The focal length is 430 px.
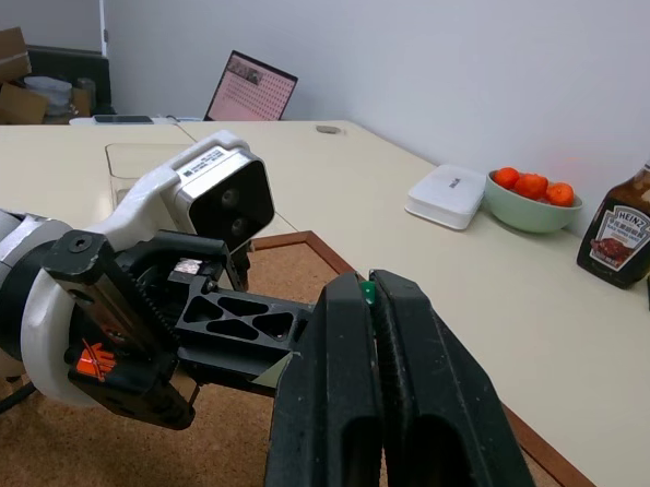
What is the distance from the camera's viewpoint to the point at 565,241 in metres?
0.594

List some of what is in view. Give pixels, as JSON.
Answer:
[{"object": "pushpin", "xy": [366, 292]}]

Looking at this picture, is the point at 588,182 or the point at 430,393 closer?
the point at 430,393

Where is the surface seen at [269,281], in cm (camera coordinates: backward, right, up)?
(-36.5, -4.7, -3.2)

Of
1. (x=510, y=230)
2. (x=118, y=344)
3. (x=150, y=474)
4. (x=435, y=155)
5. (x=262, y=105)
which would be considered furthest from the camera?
(x=262, y=105)

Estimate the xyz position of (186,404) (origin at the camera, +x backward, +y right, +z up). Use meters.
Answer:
(-0.136, -0.044, -0.051)

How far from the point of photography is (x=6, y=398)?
22.6cm

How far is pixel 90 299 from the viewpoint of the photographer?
0.105 meters

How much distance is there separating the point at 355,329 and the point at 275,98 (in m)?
1.049

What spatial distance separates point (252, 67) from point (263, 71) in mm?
50

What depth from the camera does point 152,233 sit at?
0.526ft

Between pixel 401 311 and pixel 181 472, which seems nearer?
pixel 401 311

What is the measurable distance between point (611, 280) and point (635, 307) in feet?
0.155

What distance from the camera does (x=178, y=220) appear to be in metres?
0.169

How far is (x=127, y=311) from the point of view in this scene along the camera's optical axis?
110mm

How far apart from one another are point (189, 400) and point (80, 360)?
3.5cm

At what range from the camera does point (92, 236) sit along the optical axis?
0.104 metres

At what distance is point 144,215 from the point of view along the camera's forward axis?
15.7cm
